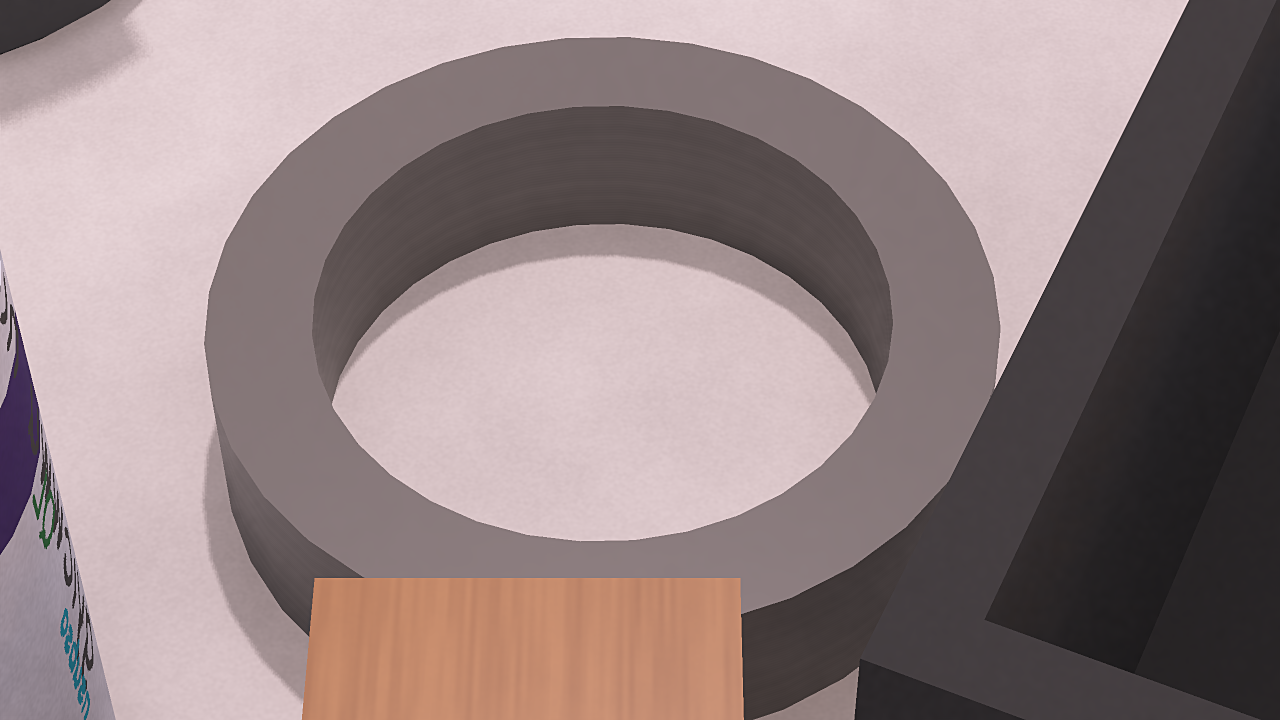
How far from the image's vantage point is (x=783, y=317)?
16.50 inches

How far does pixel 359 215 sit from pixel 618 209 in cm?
4.4

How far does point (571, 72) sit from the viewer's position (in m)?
0.417

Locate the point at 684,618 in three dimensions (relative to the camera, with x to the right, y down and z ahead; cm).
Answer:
(0.5, 2.8, 31.7)

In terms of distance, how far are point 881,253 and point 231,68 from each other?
4.53 inches

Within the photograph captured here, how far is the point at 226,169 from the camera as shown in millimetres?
438

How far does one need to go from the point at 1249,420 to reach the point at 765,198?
7.3 cm

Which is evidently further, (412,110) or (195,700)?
(412,110)

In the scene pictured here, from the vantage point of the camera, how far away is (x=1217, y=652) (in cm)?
37.8

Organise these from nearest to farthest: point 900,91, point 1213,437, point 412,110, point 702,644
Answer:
point 702,644 < point 1213,437 < point 412,110 < point 900,91

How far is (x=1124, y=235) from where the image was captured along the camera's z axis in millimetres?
265

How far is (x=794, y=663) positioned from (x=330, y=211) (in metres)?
0.089

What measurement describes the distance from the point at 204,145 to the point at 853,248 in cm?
10.3

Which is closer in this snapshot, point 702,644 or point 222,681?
point 702,644

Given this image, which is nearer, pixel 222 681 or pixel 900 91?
pixel 222 681

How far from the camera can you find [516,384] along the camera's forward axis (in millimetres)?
411

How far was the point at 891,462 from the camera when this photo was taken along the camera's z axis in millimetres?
371

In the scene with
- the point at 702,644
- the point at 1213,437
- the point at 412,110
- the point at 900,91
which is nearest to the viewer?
the point at 702,644

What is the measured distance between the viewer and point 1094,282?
26.2cm

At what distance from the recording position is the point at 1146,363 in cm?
28.3

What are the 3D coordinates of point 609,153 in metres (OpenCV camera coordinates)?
(-0.004, -0.029, 0.420)

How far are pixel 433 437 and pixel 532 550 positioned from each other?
0.154 ft

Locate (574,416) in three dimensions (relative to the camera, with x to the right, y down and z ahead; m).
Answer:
(-0.009, 0.008, 0.407)
